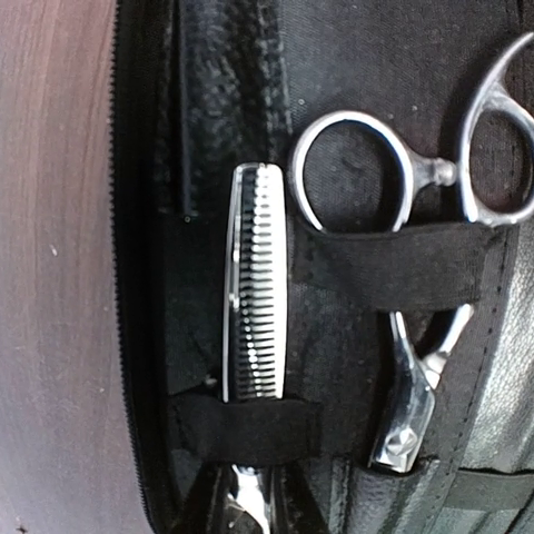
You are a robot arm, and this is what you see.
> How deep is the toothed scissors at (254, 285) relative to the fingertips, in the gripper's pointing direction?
~0.008 m.
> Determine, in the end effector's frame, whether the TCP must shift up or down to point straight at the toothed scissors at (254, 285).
Up.
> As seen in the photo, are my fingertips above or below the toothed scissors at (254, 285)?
Below.
